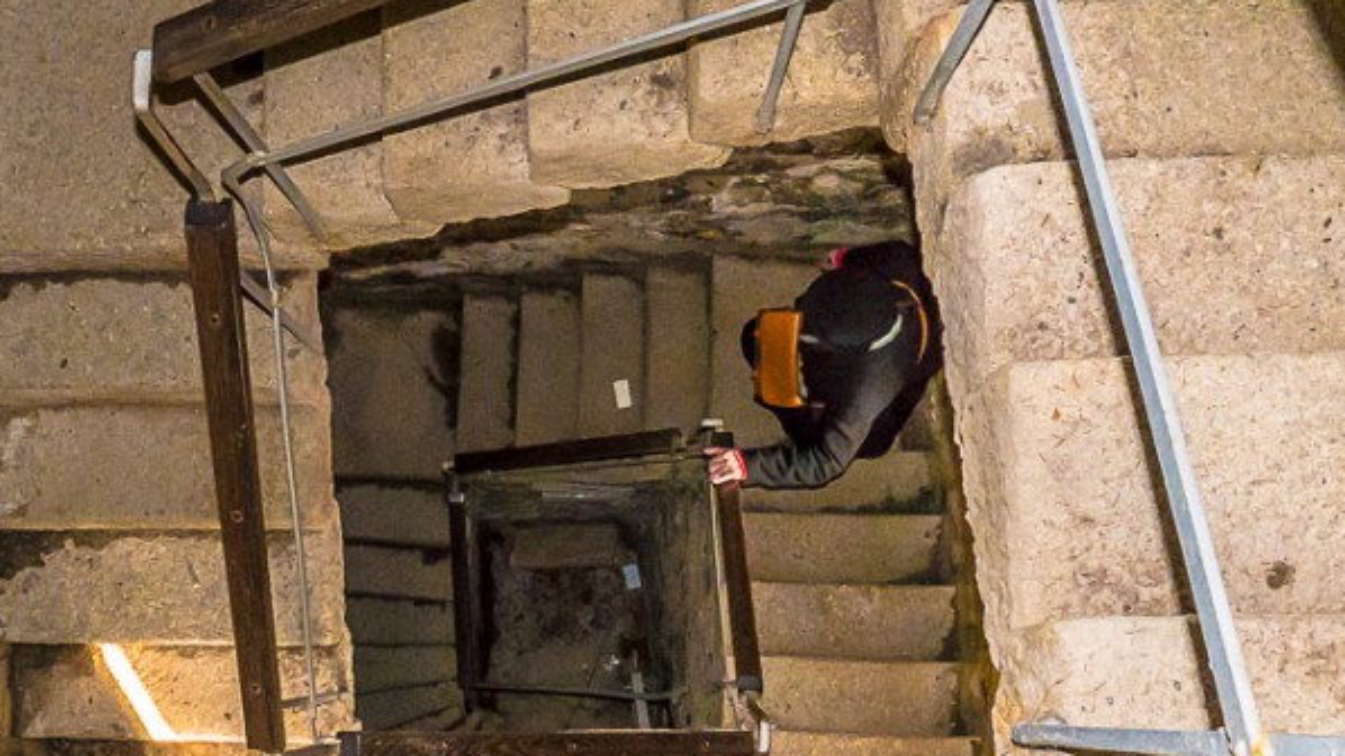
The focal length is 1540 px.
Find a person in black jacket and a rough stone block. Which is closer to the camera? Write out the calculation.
Person in black jacket: at (840, 367), depth ≈ 407.0 cm
Rough stone block: at (1328, 487), depth ≈ 212.7 cm
Comparison: 212.7 < 407.0
Closer to the camera: rough stone block
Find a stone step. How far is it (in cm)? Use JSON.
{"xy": [1240, 257], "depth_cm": 225.5}
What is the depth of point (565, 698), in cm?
525.2
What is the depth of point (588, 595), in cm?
516.1
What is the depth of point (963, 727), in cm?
476.4
